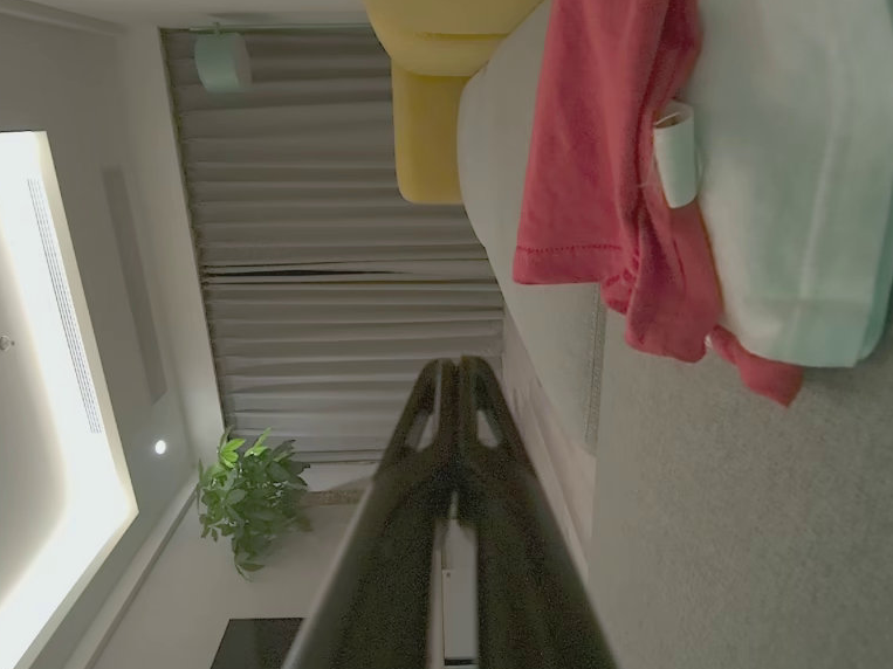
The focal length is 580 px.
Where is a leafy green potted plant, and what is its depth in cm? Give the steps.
Position in the image: (253, 495)
Endpoints: (201, 535), (291, 458)
Span in the image = √((291 − 201)² + (535 − 458)²) = 118 px
Real span ≈ 71.5 cm
Distance = focal length × real span ÷ span in the image = 580 × 71.5 ÷ 118 = 351.4 cm
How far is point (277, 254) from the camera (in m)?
3.755
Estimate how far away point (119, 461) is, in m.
3.084
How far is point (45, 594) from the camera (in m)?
2.455
